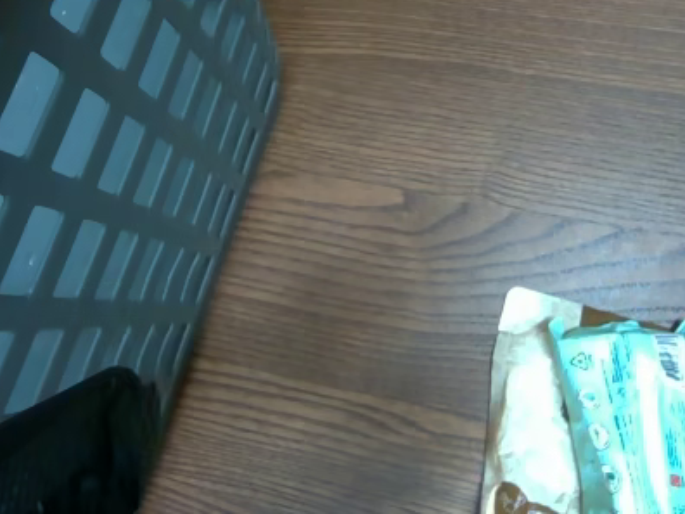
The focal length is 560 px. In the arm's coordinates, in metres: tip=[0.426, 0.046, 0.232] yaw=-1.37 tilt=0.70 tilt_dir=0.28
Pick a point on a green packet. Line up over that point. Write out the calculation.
Green packet: pixel (632, 367)
Where the gripper would land: (440, 361)
Gap right in the image ≈ 0.099 m
Gap up in the image ≈ -0.001 m
Image right, in the arm's axes = (cos(yaw), sin(yaw)) = (cos(-1.37), sin(-1.37)) = (0.199, -0.980)
Image up, in the arm's axes = (-sin(yaw), cos(yaw)) = (0.980, 0.199)
Move = gap right * image right + gap up * image up = 0.099 * (0.199, -0.980) + (-0.001) * (0.980, 0.199) = (0.019, -0.097) m
New position = tip + move = (0.426, 0.046) + (0.019, -0.097) = (0.445, -0.051) m
Length of the move = sqrt(0.019^2 + (-0.097)^2) = 0.099 m
Lined up before moving (within 0.02 m)? 0.099 >= 0.02, so no
